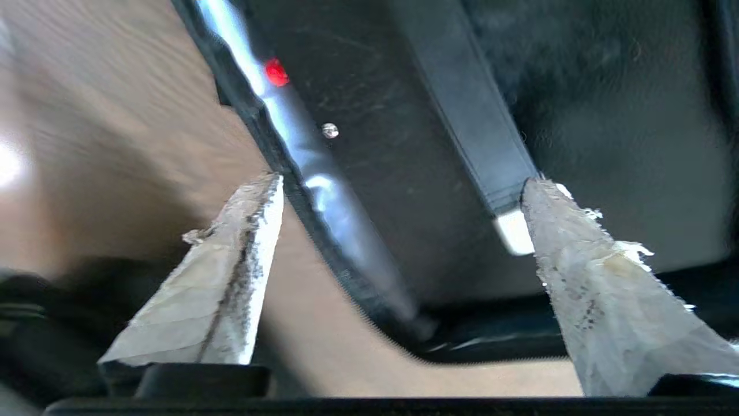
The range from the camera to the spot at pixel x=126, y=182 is 56.1 centimetres.
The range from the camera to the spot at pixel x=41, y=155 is 61.6 centimetres.
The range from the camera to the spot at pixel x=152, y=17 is 40.1 centimetres.
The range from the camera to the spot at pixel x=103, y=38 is 44.6 centimetres.
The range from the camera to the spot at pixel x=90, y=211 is 64.2 centimetres.
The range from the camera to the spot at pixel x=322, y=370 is 57.8 centimetres.
